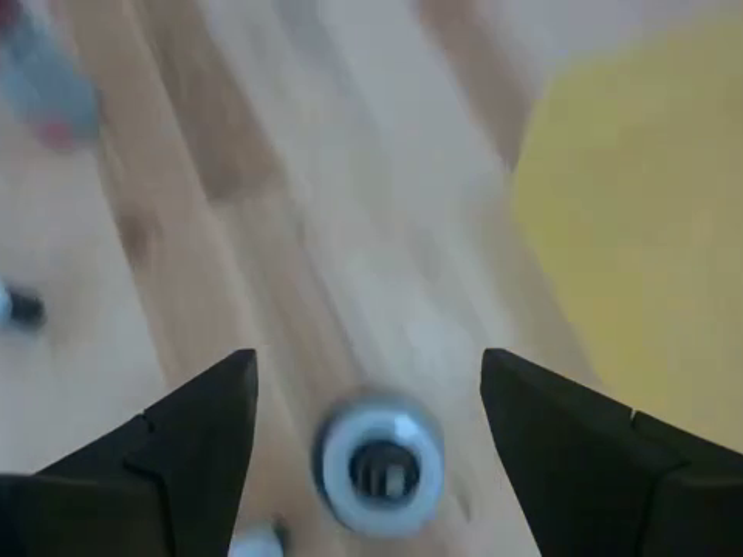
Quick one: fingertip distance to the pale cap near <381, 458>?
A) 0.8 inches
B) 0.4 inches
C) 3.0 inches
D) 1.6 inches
A
